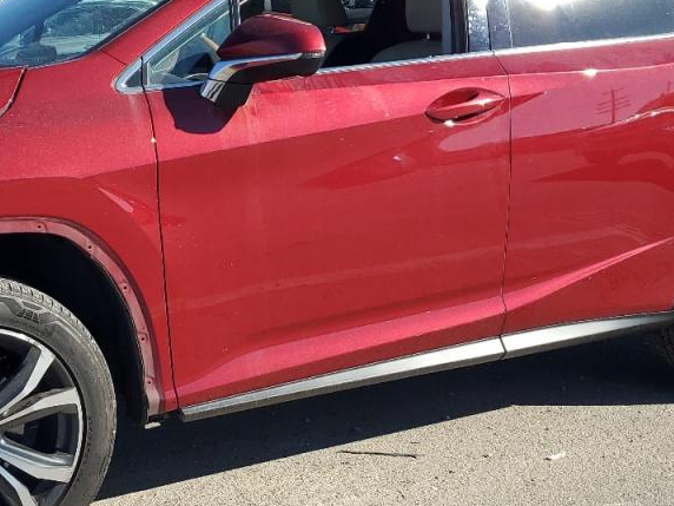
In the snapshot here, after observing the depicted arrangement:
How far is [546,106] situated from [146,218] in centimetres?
145

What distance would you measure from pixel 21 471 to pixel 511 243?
1.75m

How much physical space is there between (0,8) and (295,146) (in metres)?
1.49

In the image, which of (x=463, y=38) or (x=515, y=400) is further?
(x=515, y=400)

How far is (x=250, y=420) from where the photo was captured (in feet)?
14.8

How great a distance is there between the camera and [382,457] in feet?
13.7

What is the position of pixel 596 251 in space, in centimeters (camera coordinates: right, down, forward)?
(89, -1, 420)

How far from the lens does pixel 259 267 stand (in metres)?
3.50

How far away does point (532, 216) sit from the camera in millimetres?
4005

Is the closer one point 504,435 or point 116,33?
point 116,33

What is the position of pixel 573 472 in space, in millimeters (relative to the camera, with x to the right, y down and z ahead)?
(787, 735, 4090)

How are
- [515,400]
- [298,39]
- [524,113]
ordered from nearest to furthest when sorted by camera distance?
[298,39], [524,113], [515,400]

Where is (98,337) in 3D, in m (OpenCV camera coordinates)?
(-0.73, 0.26, 3.58)

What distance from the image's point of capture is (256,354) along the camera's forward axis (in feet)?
11.7

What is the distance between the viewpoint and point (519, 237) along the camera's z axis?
400cm

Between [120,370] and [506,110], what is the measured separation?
1493 millimetres

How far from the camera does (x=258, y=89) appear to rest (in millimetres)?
3474

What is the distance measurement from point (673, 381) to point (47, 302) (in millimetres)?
2824

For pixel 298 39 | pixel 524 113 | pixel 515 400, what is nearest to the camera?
pixel 298 39

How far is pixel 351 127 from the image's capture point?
3602 millimetres

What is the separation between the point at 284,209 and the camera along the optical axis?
350 centimetres

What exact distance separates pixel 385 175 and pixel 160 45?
794mm
